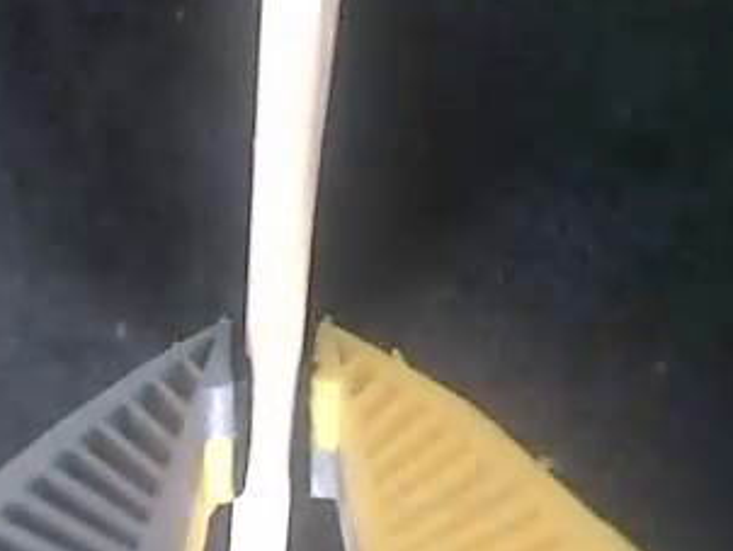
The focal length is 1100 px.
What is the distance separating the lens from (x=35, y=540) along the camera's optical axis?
0.095m

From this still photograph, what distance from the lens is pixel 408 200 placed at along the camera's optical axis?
0.128 metres

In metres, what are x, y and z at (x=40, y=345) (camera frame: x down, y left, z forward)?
(0.009, 0.040, 0.137)

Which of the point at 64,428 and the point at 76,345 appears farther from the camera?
the point at 76,345

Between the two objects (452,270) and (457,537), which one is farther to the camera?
(452,270)

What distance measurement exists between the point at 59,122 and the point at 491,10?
1.96 inches

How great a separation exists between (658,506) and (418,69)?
0.227 ft

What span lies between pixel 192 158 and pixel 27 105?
0.019m

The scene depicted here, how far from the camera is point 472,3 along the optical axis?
0.117 metres

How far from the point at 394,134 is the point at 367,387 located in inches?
1.11

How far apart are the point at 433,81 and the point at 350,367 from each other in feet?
0.108

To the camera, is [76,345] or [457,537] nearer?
[457,537]

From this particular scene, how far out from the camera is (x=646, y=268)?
13.2 cm

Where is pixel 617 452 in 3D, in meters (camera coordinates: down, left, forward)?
(0.023, -0.033, 0.145)

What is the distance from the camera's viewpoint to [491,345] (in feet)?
0.451

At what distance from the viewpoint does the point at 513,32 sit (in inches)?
4.65

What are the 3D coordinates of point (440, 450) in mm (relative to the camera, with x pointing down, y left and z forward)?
(17, -7, 110)

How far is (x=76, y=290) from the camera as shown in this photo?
133mm

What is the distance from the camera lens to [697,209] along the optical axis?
0.421ft

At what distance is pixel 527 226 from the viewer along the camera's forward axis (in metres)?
0.130

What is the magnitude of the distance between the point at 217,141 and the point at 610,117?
4.4 cm
